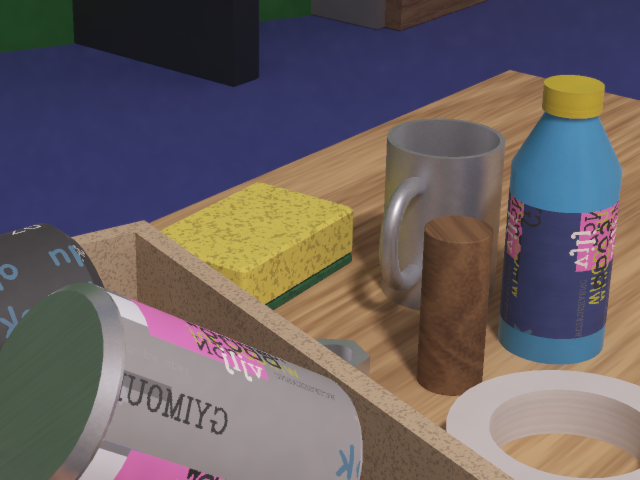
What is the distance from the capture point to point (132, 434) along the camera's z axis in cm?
44.0

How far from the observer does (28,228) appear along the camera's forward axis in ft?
2.003

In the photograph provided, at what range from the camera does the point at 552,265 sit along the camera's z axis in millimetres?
752

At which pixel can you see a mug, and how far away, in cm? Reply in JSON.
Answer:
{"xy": [435, 194], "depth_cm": 79.9}

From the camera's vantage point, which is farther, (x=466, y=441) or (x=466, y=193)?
(x=466, y=193)

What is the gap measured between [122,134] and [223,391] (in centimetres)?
244.0

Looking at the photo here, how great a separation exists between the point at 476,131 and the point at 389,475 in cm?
30.5

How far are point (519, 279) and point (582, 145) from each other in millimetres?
78

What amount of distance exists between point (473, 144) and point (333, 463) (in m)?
0.386

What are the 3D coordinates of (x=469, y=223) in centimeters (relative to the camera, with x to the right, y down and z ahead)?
(7.3, -0.8, 72.9)

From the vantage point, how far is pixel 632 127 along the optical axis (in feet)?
3.669

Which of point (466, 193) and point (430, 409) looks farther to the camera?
point (466, 193)

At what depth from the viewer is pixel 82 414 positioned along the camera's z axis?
438 mm

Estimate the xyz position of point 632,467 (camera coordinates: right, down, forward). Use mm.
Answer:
(144, 105, 685)

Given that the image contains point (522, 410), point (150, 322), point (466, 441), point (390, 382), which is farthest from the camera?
point (390, 382)

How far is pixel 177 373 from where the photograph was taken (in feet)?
1.490

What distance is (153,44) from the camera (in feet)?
10.677

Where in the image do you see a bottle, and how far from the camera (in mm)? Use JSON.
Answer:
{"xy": [561, 229], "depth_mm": 744}

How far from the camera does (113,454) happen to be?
438 millimetres
